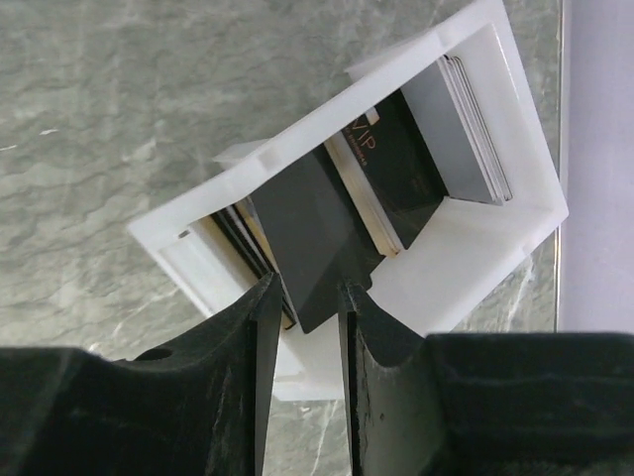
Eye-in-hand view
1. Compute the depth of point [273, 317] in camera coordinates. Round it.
I'd estimate 13 cm.
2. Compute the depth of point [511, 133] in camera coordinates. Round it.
I'd estimate 19 cm.
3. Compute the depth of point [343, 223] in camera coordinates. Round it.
I'd estimate 22 cm.
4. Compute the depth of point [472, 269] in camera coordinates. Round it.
I'd estimate 20 cm.
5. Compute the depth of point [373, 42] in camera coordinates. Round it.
I'd estimate 23 cm.
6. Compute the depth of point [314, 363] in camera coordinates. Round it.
I'd estimate 20 cm.
